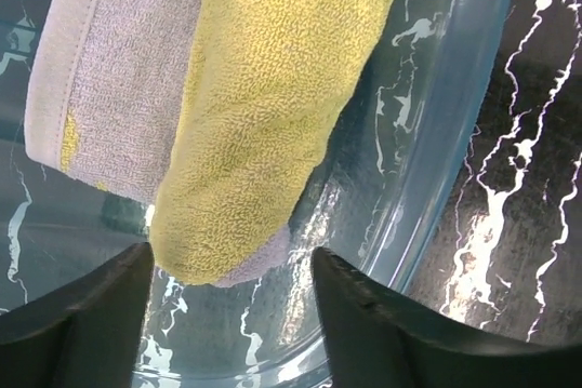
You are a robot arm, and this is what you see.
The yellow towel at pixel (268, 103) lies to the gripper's right.
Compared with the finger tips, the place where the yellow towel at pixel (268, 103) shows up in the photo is higher.
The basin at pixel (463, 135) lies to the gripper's right.
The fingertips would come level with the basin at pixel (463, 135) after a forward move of 83 mm.
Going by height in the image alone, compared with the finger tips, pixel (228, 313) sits lower.
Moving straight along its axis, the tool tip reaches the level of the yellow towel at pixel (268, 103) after 35 mm.
